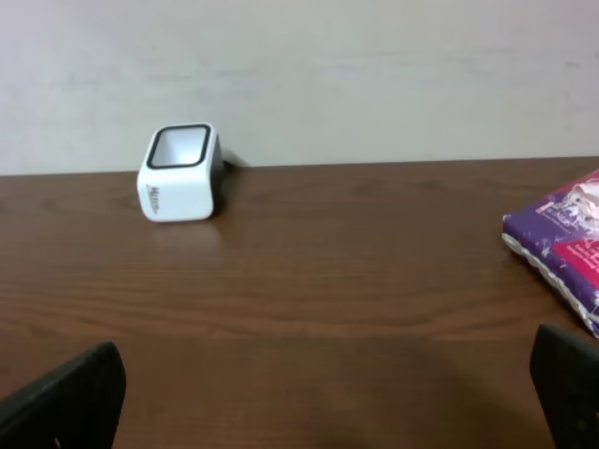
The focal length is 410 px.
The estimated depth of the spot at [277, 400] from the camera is 277 millimetres.
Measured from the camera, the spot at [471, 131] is 561 millimetres away.
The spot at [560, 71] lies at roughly 507 millimetres from the camera.
